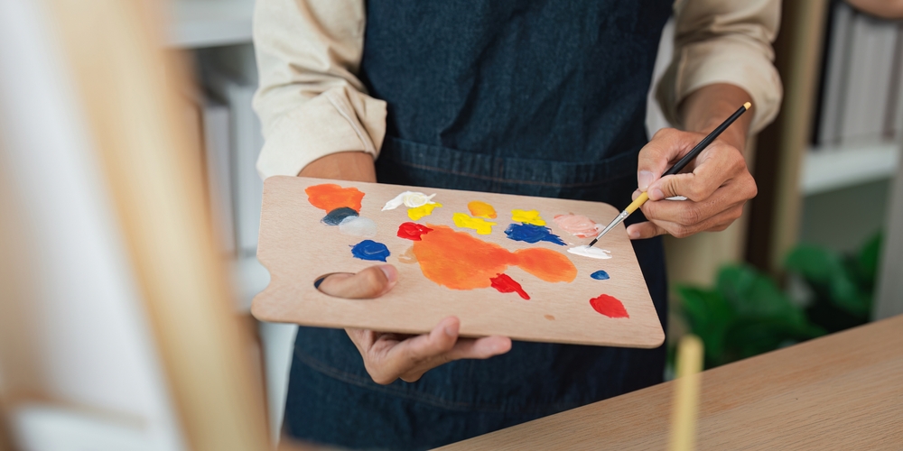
nearer the camera, the wooden palette at (429, 299) or the point at (558, 187) - The wooden palette at (429, 299).
sensor-to-paintbrush at (674, 170) distance - 85.3 cm.
the point at (588, 184) distance from viewpoint - 99.3 cm.
the point at (434, 23) camera depth - 94.4 cm.
